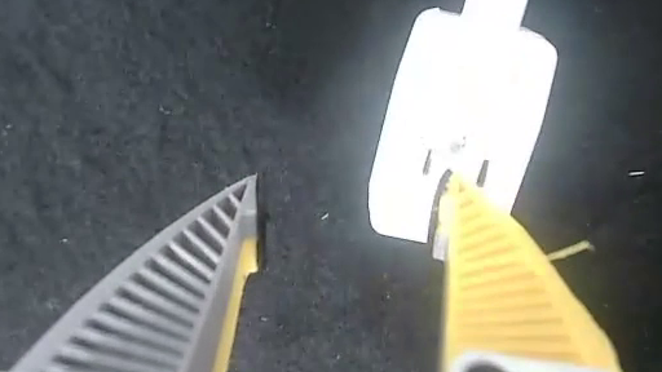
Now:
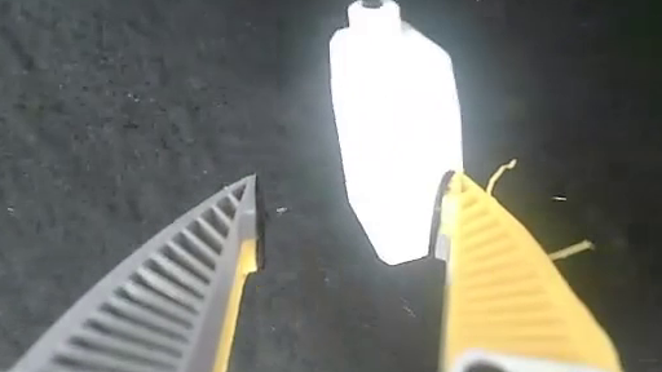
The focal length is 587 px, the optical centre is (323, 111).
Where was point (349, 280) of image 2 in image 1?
[410, 295]
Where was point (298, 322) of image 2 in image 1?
[362, 350]
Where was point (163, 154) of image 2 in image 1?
[198, 166]
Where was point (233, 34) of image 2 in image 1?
[249, 31]
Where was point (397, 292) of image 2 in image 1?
hidden
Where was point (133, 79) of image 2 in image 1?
[162, 91]
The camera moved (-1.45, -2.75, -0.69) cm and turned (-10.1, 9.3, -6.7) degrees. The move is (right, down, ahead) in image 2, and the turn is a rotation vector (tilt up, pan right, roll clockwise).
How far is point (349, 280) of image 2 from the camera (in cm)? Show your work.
Match in image 1: (410, 295)
Lens distortion: small
Corrected for the turn = (410, 295) rotated by (10.1, -9.3, 6.7) degrees = (297, 188)
Disparity in y = 188 - 280 = -92 px
Pixels from centre = 188 - 111 = 77 px
Depth = (focal length * move down - pixels from centre * move ahead) / disparity = (587 * (-2.75) - 77 * (-0.69)) / (-92) = (-1614.25 - (-53.13)) / (-92) = -1561.12 / (-92) = 17.0 cm
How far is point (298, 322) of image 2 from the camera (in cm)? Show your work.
Match in image 1: (362, 350)
Lens distortion: small
Corrected for the turn = (362, 350) rotated by (10.1, -9.3, 6.7) degrees = (246, 235)
Disparity in y = 235 - 322 = -87 px
Pixels from centre = 235 - 111 = 124 px
Depth = (focal length * move down - pixels from centre * move ahead) / disparity = (587 * (-2.75) - 124 * (-0.69)) / (-87) = (-1614.25 - (-85.56)) / (-87) = -1528.69 / (-87) = 17.6 cm
